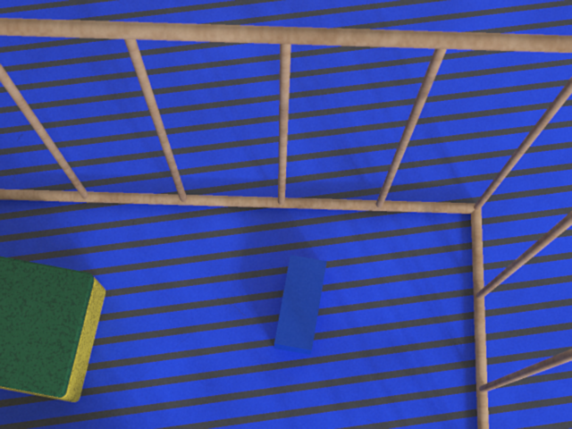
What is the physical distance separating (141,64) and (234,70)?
0.182 meters

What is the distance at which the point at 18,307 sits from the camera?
0.407 m

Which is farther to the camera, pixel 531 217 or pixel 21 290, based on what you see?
pixel 531 217

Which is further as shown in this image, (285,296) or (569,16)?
(569,16)

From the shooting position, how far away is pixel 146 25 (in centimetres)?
27.7

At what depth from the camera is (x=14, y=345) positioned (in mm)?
402

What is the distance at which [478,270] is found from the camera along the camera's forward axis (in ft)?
1.459

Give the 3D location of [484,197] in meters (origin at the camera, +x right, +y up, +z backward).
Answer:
(0.097, 0.008, -0.433)

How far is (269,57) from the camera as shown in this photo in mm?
482

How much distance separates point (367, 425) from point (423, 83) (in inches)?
7.48

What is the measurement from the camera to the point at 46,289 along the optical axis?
40.9 cm

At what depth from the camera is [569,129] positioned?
0.473 metres

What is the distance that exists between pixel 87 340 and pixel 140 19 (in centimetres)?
18.0

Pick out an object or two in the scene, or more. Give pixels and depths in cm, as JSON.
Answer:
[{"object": "block", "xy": [300, 305], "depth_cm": 42.7}]

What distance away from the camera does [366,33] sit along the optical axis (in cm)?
27.8

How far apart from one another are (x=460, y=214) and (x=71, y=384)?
0.210 meters

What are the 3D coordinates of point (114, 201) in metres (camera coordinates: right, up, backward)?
(-0.087, 0.007, -0.454)

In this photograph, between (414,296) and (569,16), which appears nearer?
(414,296)
